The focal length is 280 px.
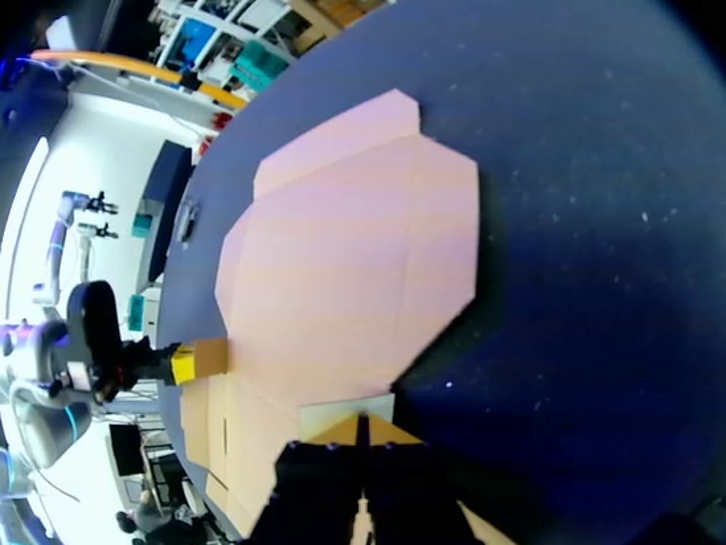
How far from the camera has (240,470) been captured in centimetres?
19.4

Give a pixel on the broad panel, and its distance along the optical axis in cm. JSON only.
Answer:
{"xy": [340, 261], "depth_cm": 16.1}

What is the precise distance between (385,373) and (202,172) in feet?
2.013

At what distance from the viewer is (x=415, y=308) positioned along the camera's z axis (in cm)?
12.3

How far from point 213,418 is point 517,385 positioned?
0.966 ft

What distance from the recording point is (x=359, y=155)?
6.84 inches

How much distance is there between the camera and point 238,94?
2.448 metres

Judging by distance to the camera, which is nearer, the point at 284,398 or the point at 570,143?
the point at 570,143

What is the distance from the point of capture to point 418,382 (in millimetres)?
114

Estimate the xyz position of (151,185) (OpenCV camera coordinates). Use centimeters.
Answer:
(-96.3, -44.1, 96.1)

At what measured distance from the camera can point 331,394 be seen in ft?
0.469

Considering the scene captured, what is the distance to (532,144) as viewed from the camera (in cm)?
10.3

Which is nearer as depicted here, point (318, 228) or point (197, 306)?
point (318, 228)

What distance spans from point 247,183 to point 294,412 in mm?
258

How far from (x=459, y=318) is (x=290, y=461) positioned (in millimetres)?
85

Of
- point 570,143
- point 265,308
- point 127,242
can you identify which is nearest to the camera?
point 570,143

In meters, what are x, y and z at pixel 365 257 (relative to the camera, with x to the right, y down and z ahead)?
(0.001, -0.008, 0.149)

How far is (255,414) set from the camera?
7.41 inches
